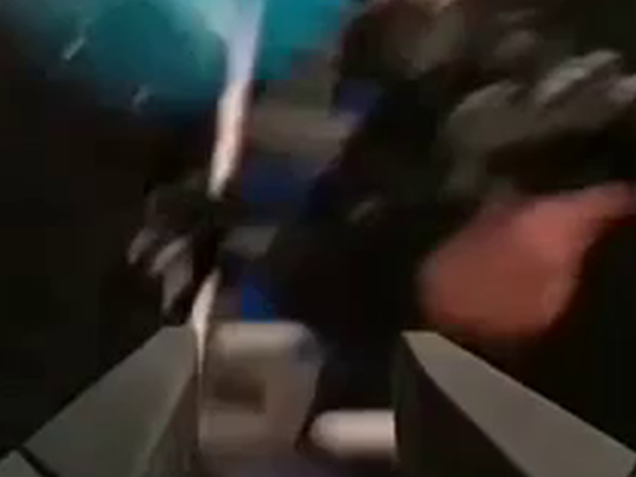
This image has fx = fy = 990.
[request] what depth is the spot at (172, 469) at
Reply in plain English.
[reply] 81 millimetres.
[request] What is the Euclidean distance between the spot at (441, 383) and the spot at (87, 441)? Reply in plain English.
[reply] About 34 millimetres.
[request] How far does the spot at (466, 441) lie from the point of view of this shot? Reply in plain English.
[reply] The camera is 86 millimetres from the spot at (466, 441).
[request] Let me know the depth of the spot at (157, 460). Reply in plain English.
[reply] 74 millimetres, roughly.
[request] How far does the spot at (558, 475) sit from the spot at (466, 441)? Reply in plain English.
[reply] Approximately 12 millimetres.
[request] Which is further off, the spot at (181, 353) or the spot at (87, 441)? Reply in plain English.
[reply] The spot at (181, 353).
